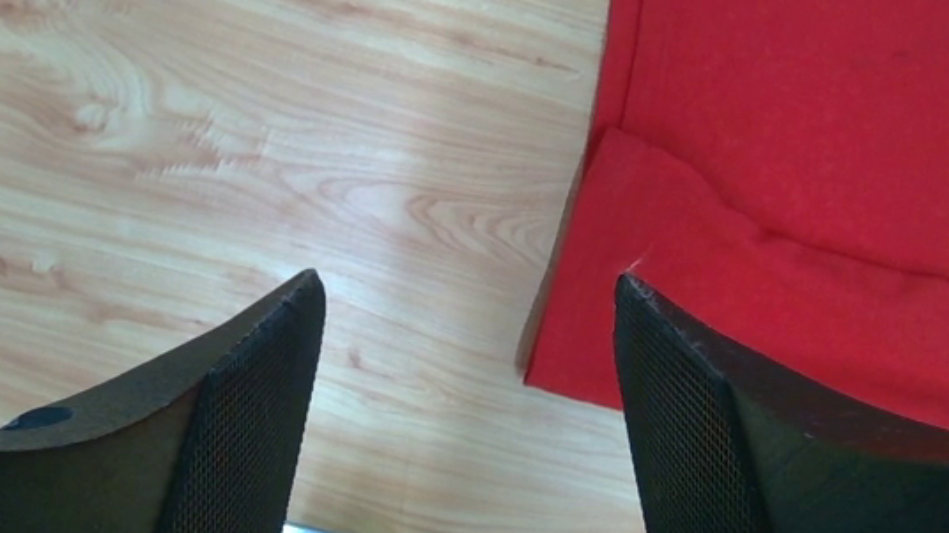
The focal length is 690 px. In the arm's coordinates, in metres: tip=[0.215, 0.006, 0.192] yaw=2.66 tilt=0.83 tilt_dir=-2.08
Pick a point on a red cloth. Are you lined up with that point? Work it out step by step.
Red cloth: pixel (808, 158)
Where the gripper would land if lowered straight down: (458, 228)
Offset right in the image ≈ 0.170 m
Offset up in the image ≈ 0.035 m
Image right, in the arm's axes = (cos(yaw), sin(yaw)) = (cos(2.66), sin(2.66)) = (-0.886, 0.463)
Image up, in the arm's axes = (-sin(yaw), cos(yaw)) = (-0.463, -0.886)
Move = offset right × image right + offset up × image up = 0.170 × (-0.886, 0.463) + 0.035 × (-0.463, -0.886) = (-0.167, 0.048) m
Target = tip + move = (0.215, 0.006) + (-0.167, 0.048) = (0.048, 0.054) m
Length of the move = √((-0.167)² + 0.048²) = 0.174 m
Lined up (within 0.02 m)? 0.174 ≥ 0.02, so no
